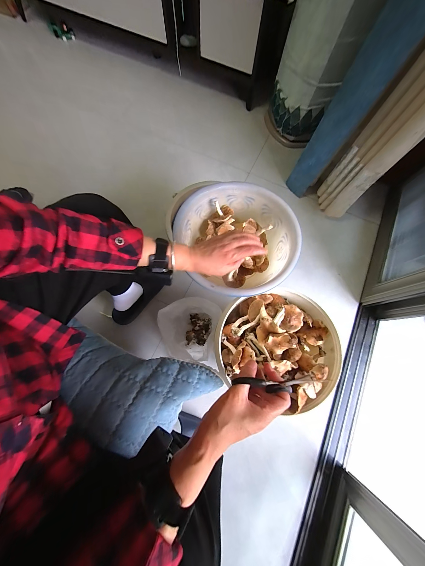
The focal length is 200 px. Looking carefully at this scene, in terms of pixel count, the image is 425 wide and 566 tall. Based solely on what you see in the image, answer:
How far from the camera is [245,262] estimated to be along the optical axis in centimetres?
53.6

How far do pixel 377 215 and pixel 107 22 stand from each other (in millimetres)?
2154

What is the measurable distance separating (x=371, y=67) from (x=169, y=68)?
1.516 m

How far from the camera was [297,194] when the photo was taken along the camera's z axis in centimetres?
99.0

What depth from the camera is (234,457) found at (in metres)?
0.697

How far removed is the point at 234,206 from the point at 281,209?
0.459 feet

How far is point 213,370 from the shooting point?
0.504 m

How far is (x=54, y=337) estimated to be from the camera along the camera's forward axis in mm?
396

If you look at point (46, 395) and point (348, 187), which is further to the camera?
point (348, 187)

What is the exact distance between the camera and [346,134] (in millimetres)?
706

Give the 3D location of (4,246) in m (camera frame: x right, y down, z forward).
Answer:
(-0.233, -0.041, 0.226)

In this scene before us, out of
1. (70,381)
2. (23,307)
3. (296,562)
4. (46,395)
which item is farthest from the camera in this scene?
(296,562)

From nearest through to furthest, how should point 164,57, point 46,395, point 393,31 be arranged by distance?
point 46,395, point 393,31, point 164,57

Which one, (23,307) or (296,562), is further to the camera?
(296,562)

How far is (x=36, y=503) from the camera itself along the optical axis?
0.878 ft

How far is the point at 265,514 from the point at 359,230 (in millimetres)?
1132

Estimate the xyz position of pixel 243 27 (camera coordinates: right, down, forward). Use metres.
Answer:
(0.140, -1.145, 0.903)

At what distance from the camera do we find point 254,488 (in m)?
0.626

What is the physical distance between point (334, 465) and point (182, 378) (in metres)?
0.639

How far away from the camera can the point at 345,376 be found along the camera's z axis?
2.472 ft

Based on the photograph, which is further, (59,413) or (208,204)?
(208,204)

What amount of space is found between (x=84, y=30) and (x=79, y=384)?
258.8cm

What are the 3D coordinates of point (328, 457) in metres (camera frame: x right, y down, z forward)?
(0.387, 0.579, 0.670)
